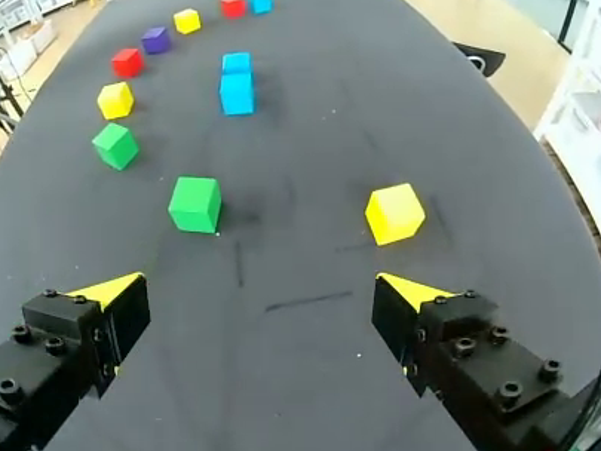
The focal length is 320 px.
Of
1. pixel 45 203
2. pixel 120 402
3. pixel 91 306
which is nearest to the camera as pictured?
pixel 91 306

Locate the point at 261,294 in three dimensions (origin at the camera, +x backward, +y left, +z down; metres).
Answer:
(-0.210, 0.025, 0.048)

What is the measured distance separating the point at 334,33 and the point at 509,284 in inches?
15.46

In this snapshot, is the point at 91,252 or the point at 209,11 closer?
the point at 91,252

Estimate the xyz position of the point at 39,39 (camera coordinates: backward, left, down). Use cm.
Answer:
(-191.2, 265.5, -176.5)

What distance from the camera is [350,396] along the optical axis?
6.92 inches

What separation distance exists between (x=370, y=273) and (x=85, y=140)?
32.3 cm

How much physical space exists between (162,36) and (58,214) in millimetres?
296

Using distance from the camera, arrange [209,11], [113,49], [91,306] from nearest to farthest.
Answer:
[91,306]
[113,49]
[209,11]

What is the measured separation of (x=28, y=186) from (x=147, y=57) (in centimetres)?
25.4

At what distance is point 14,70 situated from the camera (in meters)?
1.698

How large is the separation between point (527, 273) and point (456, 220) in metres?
0.083

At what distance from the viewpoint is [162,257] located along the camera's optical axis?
0.221 meters

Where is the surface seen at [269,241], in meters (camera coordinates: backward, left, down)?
(-0.230, 0.023, 0.012)

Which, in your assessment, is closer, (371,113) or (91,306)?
(91,306)

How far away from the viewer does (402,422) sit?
6.50 inches

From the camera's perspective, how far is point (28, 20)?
252.2 cm

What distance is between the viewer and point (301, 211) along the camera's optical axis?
243 mm

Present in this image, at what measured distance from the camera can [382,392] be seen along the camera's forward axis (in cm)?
17.6

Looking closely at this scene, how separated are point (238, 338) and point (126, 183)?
0.570 feet

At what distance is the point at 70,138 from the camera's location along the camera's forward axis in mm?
285

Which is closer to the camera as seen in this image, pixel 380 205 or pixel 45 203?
pixel 380 205

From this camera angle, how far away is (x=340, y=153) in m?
0.273
